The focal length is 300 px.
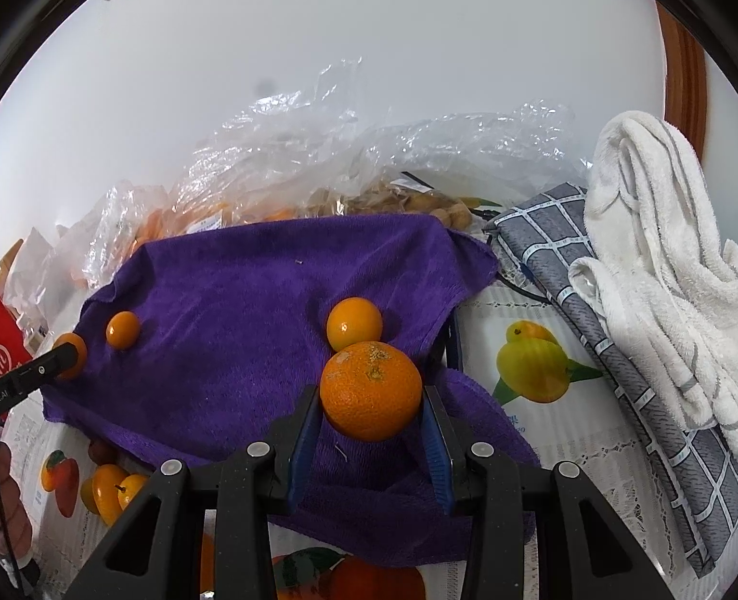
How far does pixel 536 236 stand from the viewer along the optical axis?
0.20 m

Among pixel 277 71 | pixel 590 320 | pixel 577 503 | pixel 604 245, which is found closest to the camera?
pixel 577 503

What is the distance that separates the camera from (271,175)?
0.895 ft

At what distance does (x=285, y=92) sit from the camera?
262 mm

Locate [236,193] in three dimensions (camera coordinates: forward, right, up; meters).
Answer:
(0.280, -0.140, 0.115)

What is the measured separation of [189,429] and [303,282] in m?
0.14

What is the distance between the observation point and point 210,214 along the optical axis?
0.917 feet

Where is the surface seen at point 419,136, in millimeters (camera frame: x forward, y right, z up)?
(208, 39, 129)

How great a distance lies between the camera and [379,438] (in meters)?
0.10

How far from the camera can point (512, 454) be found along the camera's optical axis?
94 mm

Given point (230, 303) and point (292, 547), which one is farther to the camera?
point (230, 303)

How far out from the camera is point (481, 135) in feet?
0.63

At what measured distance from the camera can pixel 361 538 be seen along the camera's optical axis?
0.283ft

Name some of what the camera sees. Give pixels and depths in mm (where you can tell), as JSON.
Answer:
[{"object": "white towel", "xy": [663, 279]}, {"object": "grey checked cloth", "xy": [605, 337], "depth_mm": 134}, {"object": "smaller orange", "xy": [355, 323], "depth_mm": 160}, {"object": "purple towel", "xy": [244, 303], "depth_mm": 222}]

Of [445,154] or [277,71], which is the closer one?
[445,154]

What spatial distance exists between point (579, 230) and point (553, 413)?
154mm

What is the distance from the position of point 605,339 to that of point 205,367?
0.839 ft

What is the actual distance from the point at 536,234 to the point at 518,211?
33 mm
